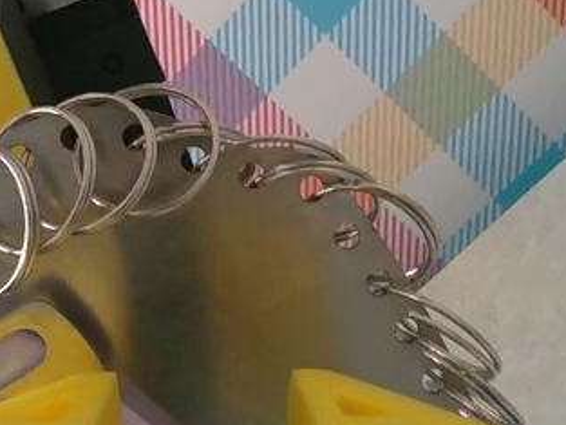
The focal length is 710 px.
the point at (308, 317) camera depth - 12.0 cm
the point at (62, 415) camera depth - 7.9 cm
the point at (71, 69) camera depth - 17.9 cm
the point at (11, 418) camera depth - 7.6 cm
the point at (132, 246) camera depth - 10.6 cm
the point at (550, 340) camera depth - 58.7 cm
